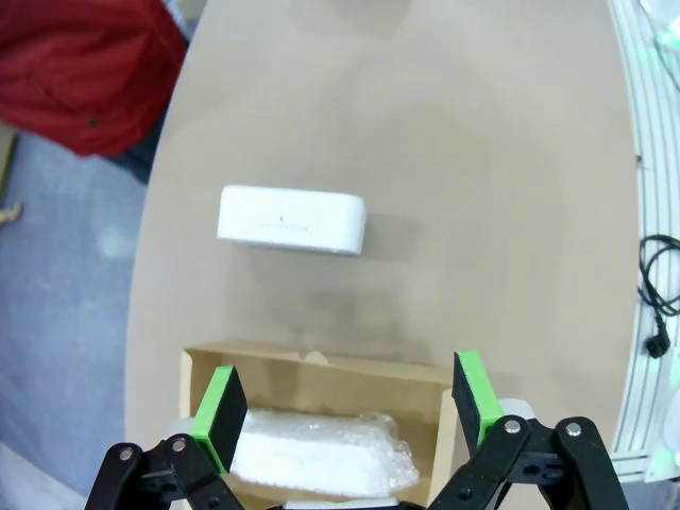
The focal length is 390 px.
- What is the distance between the point at (523, 18) and the point at (473, 219), measured point to point? (Unit: centimeters) Leave out the unit.
= 29.4
- Find the distance between the point at (578, 345) and the camera. (Unit: centimeters) Leave out the unit.
= 36.0
- Report the depth value at the point at (398, 445). (Unit: centimeters) Leave out the unit.
= 30.6
- Tell me how far it is between the point at (527, 279) and the point at (578, 345). (Unit: centimeters) Leave out the unit.
= 9.7
- Does the point at (527, 279) fall at a range of less than 80 cm from the camera? Answer yes or no.
= yes
- What's the length of the vector from the point at (437, 23) to the point at (111, 24)? (Unit: centimeters) Leave out the unit.
= 46.4
- What is the distance between the camera and the point at (523, 18)? (Unit: centimeters) Leave out the unit.
= 39.9
- What's the distance to the point at (437, 23) from the camera position? (Unit: centimeters) Leave out the unit.
= 41.1
